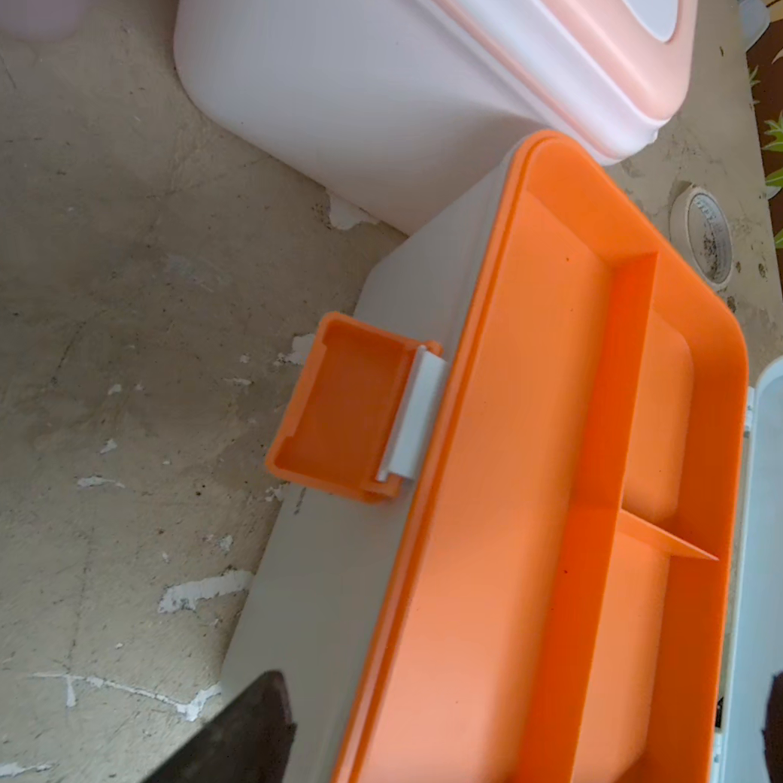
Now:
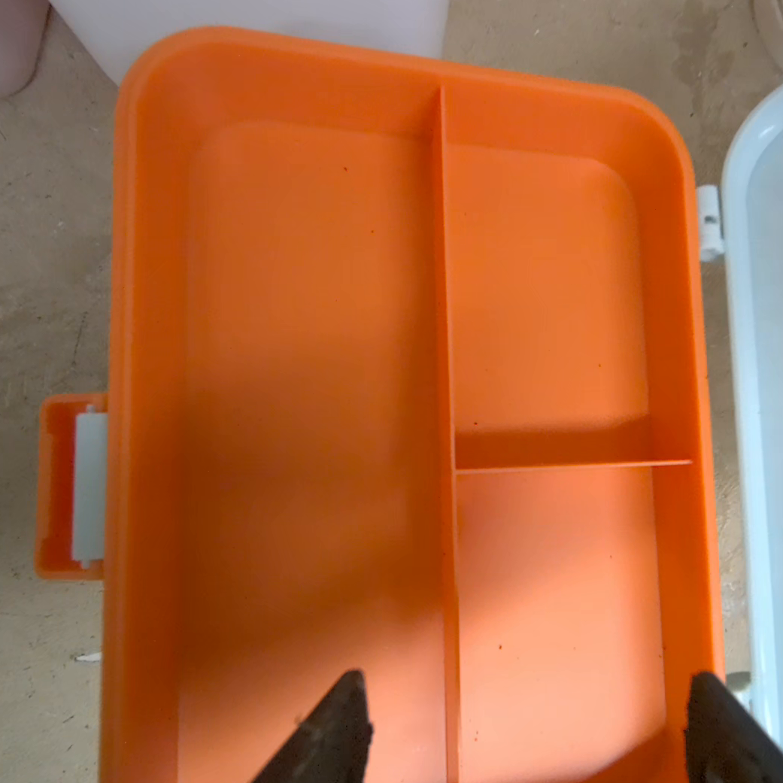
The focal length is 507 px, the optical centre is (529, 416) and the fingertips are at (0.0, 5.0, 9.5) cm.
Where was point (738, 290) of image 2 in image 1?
[750, 466]
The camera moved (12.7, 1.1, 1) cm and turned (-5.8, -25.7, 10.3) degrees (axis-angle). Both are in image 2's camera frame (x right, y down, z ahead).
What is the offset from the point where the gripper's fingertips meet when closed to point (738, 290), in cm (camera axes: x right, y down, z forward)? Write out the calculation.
In image 1: (750, 466)
Lens distortion: small
Corrected for the turn = (750, 466) rotated by (5.8, 25.7, -10.3) degrees = (1119, 341)
Shift in x = 1119 - 738 = 381 px
Pixels from centre = 1119 - 529 = 590 px
Depth = (focal length * move right - pixels from centre * move ahead) / shift = (507 * 12.7 - 590 * 1) / 381 = (6438.9 - 590) / 381 = 5848.9 / 381 = 15.4 cm
Right of the camera: about 6.3 cm
Down from the camera: about -3.6 cm
Offset = (right, down, depth) - fingertips = (6.3, -3.6, 15.4) - (0.0, 5.0, 9.5) = (6.3, -8.6, 5.9) cm
Between the fingers? no
